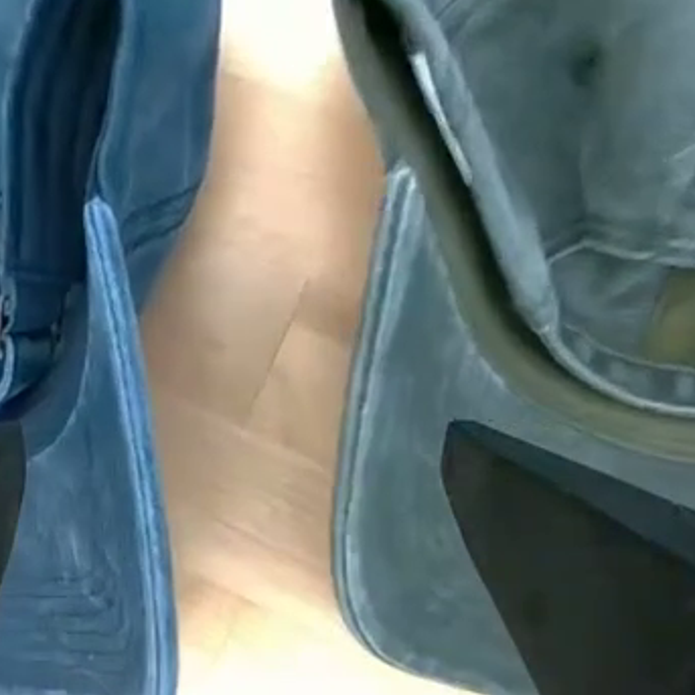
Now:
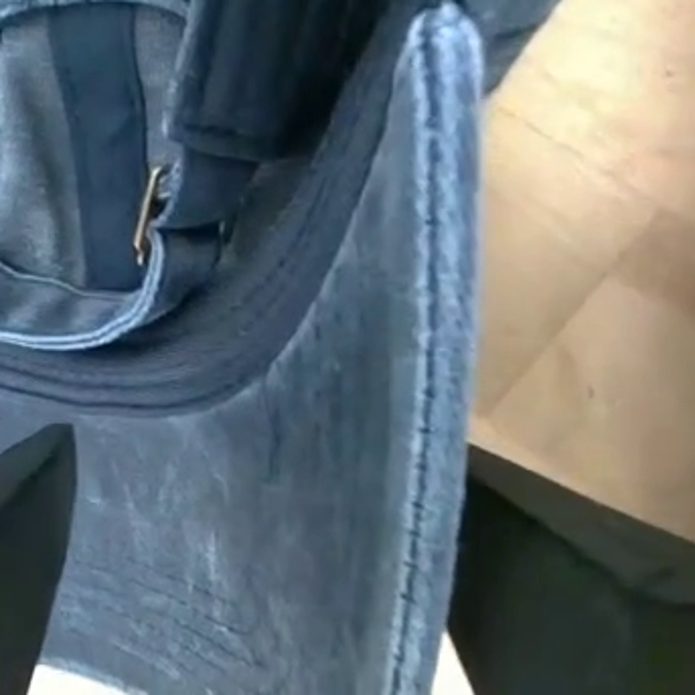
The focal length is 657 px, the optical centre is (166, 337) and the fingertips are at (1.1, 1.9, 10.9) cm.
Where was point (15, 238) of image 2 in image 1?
out of view
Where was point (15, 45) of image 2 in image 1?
out of view
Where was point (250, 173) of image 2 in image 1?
[63, 292]
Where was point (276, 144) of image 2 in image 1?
[75, 274]
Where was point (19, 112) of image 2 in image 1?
out of view
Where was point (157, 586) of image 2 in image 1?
[46, 592]
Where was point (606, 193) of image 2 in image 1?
[276, 274]
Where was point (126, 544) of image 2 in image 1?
[22, 570]
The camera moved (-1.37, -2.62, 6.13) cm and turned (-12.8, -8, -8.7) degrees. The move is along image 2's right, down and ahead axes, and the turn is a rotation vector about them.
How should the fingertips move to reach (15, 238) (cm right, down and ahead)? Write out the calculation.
Same point in image 1: out of view, so can't triangulate
Depth ~ 14.4 cm
Right of the camera = (x - centre x) * depth / focal length = (15 - 166) * 14.4 / 657 = -3.3 cm
Down from the camera = (y - centre y) * depth / focal length = (238 - 337) * 14.4 / 657 = -2.2 cm
Offset = (right, down, depth) - fingertips = (-3.3, -2.2, 14.4) - (1.1, 1.9, 10.9) = (-4.4, -4.1, 3.5) cm
Between the fingers? no
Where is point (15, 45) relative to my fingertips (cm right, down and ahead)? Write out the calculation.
Same point in image 1: out of view, so can't triangulate
Depth ~ 12.9 cm
Right of the camera = (x - centre x) * depth / focal length = (15 - 166) * 12.9 / 657 = -3.0 cm
Down from the camera = (y - centre y) * depth / focal length = (45 - 337) * 12.9 / 657 = -5.7 cm
Offset = (right, down, depth) - fingertips = (-3.0, -5.7, 12.9) - (1.1, 1.9, 10.9) = (-4.1, -7.6, 2.0) cm
Between the fingers? no
